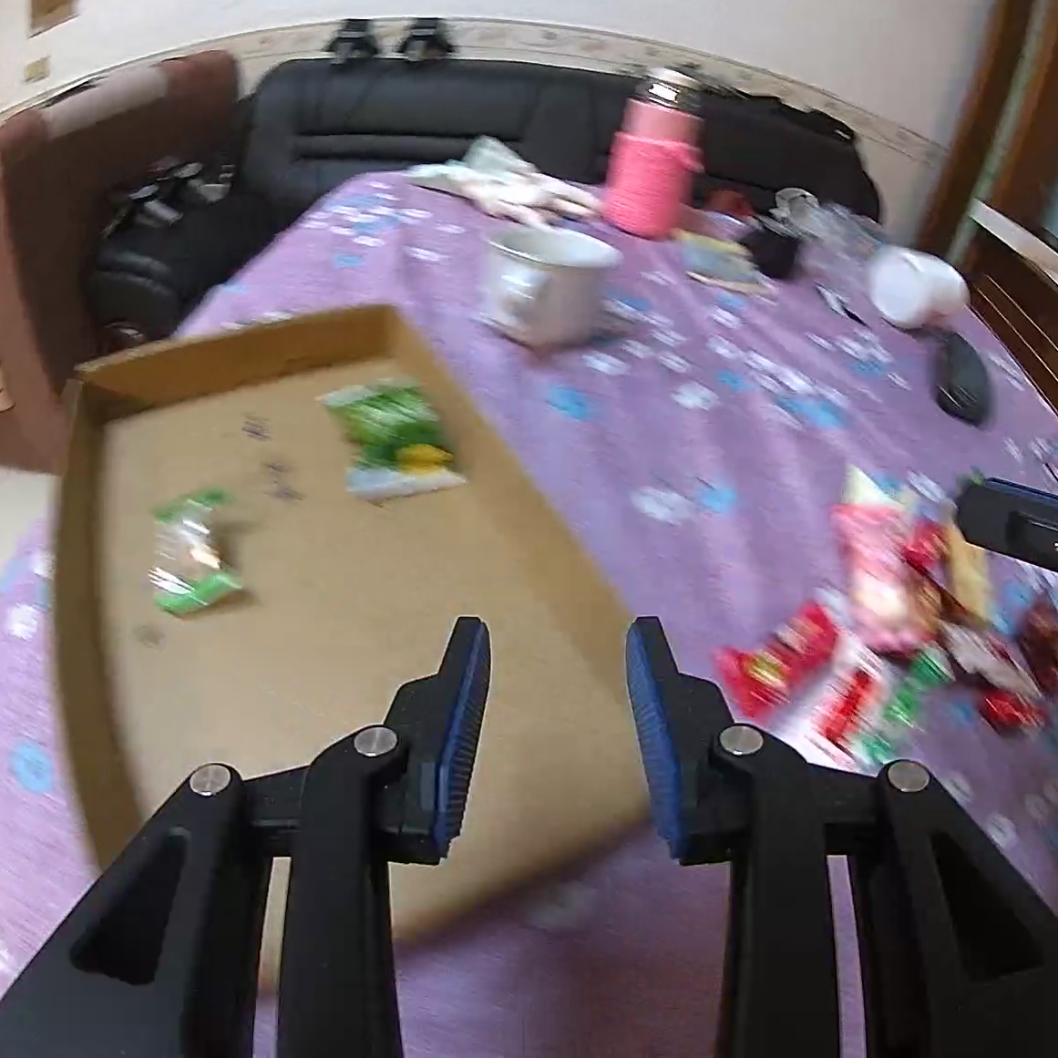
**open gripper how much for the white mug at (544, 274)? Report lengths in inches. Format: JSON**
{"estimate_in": 3.0}

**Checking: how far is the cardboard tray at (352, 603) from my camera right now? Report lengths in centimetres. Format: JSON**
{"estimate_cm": 21.7}

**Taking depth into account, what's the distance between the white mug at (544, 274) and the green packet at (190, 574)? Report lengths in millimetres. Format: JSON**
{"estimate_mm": 253}

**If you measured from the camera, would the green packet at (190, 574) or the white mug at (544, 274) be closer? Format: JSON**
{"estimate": "green packet"}

